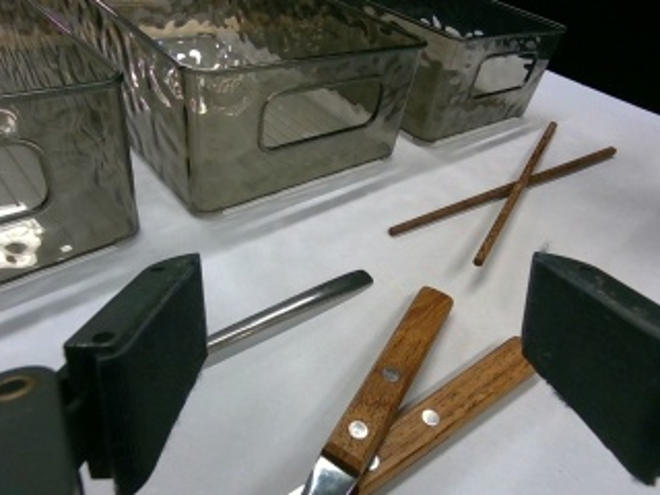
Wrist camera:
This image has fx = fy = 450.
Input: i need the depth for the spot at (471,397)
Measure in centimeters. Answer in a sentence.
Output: In this image, the depth of the spot at (471,397) is roughly 16.2 centimeters.
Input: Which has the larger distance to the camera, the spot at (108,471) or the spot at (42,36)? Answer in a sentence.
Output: Depth comparison of the spot at (108,471) and the spot at (42,36): the farther is the spot at (42,36).
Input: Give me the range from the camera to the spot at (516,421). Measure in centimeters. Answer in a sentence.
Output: From the viewpoint of this photo, the spot at (516,421) is 16.9 centimeters away.
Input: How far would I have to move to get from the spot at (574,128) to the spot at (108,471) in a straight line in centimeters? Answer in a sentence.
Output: Measured in 3D, the distance from the spot at (574,128) to the spot at (108,471) is 45.1 centimeters.
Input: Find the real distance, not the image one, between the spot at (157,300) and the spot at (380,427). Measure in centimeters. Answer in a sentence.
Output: The distance from the spot at (157,300) to the spot at (380,427) is 9.2 centimeters.
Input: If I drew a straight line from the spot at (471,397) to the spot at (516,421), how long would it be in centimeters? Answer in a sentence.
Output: The straight-line distance between the spot at (471,397) and the spot at (516,421) is 2.4 centimeters.
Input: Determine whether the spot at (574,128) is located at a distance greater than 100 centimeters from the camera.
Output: No.
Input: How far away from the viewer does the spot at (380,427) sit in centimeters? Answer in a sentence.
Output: The spot at (380,427) sits 13.8 centimeters from the camera.
